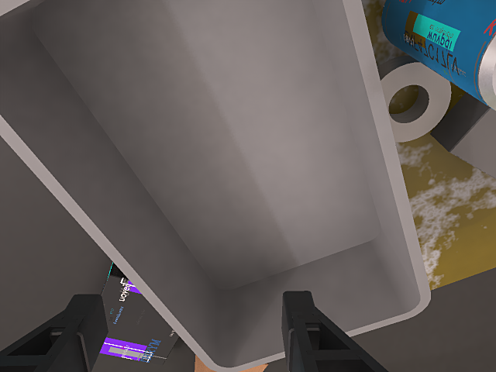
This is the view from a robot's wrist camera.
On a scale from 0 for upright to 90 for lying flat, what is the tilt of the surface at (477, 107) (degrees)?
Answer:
0°
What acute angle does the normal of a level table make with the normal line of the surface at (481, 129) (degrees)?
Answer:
0°
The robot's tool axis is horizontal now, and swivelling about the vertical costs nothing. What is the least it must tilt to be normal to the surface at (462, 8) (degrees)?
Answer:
0°
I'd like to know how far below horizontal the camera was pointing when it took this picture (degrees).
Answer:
56°
